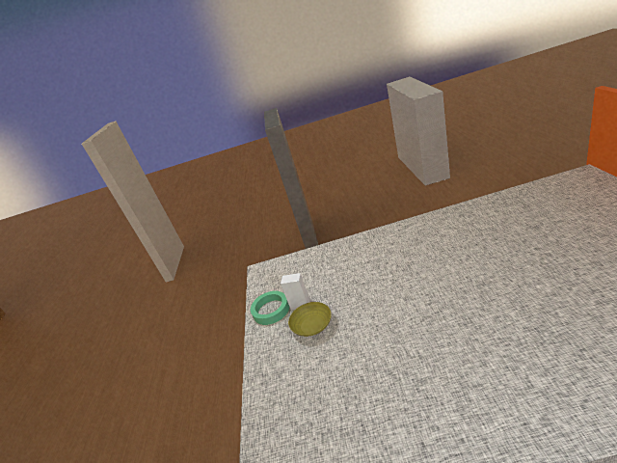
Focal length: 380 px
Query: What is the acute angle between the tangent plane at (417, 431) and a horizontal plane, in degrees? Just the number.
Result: 0
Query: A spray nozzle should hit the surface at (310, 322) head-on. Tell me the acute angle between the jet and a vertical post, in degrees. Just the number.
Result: 1
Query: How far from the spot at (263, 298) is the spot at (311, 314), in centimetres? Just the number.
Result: 15.9
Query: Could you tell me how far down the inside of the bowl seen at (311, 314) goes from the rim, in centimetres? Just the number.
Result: 2.5
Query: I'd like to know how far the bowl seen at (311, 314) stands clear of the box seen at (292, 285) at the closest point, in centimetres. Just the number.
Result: 1.0
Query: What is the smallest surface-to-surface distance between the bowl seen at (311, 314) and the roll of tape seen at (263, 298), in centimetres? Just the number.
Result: 3.8
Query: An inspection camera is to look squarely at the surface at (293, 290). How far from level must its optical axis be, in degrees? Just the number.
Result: 0
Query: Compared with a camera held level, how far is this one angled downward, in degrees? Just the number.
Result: 31
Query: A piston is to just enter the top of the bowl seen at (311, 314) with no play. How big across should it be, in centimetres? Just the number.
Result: 10.5
